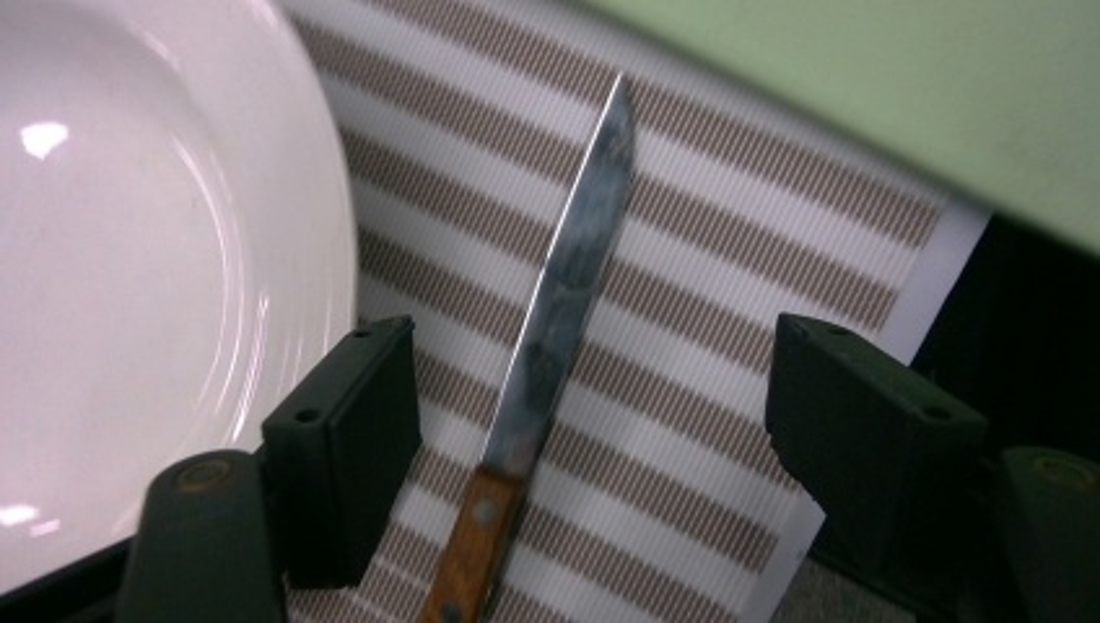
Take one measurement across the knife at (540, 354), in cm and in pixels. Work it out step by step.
True size ≈ 1.6 cm
Edge pixels: (515, 346), (571, 366)
Size in pixels = sqrt((571 - 515)^2 + (366 - 346)^2) = 59 px
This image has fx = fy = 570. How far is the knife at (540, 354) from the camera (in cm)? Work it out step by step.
Depth = focal length * true size / size in pixels = 570 * 1.6 / 59 = 15.5 cm
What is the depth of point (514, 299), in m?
0.160
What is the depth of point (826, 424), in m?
0.084
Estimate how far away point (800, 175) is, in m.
0.149
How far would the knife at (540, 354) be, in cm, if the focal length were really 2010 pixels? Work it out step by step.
Depth = focal length * true size / size in pixels = 2010 * 1.6 / 59 = 54.5 cm
